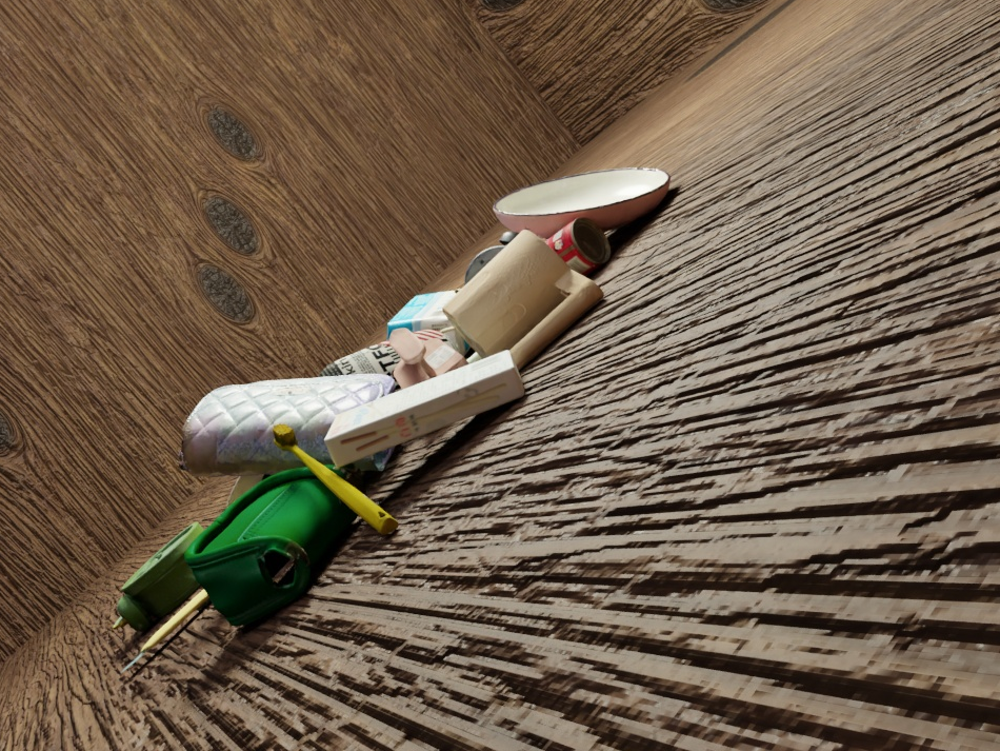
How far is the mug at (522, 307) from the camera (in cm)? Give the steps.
Opposite edges: (470, 347), (564, 261)
Real size across the line of sight ≈ 11.3 cm
Size in the image = √((564 − 470)² + (347 − 261)²) = 127 px
Focal length ≈ 970 px
Distance = focal length × real size / size in the image = 970 × 11.3 / 127 = 86.3 cm
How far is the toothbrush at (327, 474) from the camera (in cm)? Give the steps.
Opposite edges: (273, 427), (393, 532)
Real size across the line of sight ≈ 12.1 cm
Size in the image = √((393 − 273)² + (532 − 427)²) = 159 px
Distance = focal length × real size / size in the image = 970 × 12.1 / 159 = 73.8 cm
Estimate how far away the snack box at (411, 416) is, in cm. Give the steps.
Opposite edges: (326, 447), (518, 371)
Real size across the line of sight ≈ 16.4 cm
Size in the image = √((518 − 326)² + (447 − 371)²) = 206 px
Distance = focal length × real size / size in the image = 970 × 16.4 / 206 = 77.2 cm
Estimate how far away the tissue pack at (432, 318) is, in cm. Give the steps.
Opposite edges: (385, 336), (461, 336)
Real size across the line of sight ≈ 9.1 cm
Size in the image = 461 − 385 = 76 px
Distance = focal length × real size / size in the image = 970 × 9.1 / 76 = 116.1 cm
